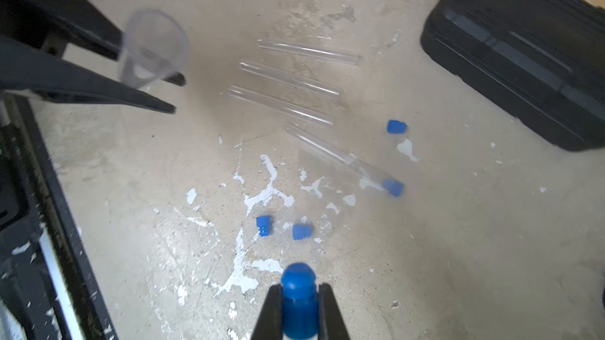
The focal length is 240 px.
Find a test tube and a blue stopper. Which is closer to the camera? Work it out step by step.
Test tube: at (312, 51), depth ≈ 35.4 cm
Blue stopper: at (298, 279), depth ≈ 8.6 cm
Compare the depths: 8.6 < 35.4
Closer: blue stopper
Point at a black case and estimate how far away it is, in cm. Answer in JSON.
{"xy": [545, 53], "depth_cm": 26.7}
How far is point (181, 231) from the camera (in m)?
0.278
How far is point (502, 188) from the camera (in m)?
0.289
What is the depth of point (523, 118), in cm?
30.7
